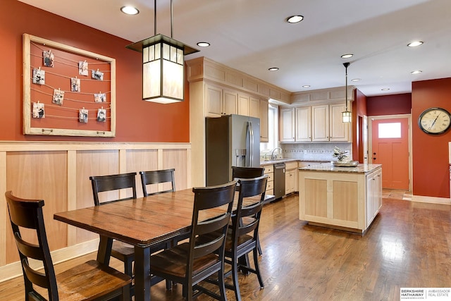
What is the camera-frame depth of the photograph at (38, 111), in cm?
269.7
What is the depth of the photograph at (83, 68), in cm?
307.0
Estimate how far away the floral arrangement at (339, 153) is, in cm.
431.6
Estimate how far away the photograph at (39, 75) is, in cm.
270.9
